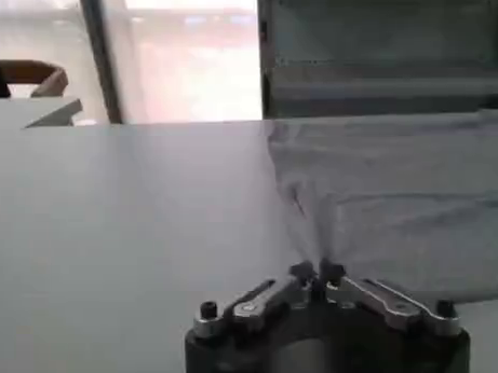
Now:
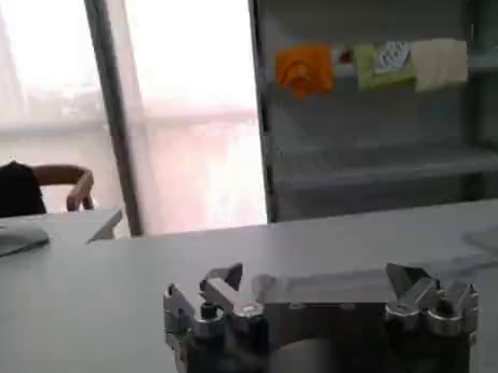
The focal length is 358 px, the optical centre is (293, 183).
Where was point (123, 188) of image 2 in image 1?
[105, 93]
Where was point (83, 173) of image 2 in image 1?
[55, 70]
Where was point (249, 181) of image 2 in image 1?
[245, 95]
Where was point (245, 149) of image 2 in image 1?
[243, 56]
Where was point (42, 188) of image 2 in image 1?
[9, 84]
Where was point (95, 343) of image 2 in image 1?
out of view
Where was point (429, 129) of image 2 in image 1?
[456, 46]
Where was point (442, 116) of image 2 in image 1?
[473, 31]
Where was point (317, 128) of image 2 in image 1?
[326, 34]
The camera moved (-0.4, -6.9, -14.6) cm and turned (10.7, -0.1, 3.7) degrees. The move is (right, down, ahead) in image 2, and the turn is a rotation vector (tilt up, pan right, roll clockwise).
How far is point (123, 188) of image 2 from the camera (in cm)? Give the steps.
Same point in image 1: (105, 93)
Lens distortion: small
Corrected for the turn = (105, 93) rotated by (-10.7, 0.1, -3.7) degrees = (107, 174)
Disparity in x = 107 − 123 = -16 px
Pixels from centre = 107 − 293 = -186 px
Depth = (focal length × move right − pixels from centre × move ahead) / disparity = (358 × (-0.4) − (-186) × (-14.6)) / (-16) = (-143.2 − 2715.6) / (-16) = -2858.8 / (-16) = 178.7 cm
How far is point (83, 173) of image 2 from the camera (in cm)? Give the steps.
Same point in image 1: (55, 70)
Lens distortion: small
Corrected for the turn = (55, 70) rotated by (-10.7, 0.1, -3.7) degrees = (60, 155)
Disparity in x = 60 − 83 = -23 px
Pixels from centre = 60 − 293 = -233 px
Depth = (focal length × move right − pixels from centre × move ahead) / disparity = (358 × (-0.4) − (-233) × (-14.6)) / (-23) = (-143.2 − 3401.8) / (-23) = -3545 / (-23) = 154.1 cm
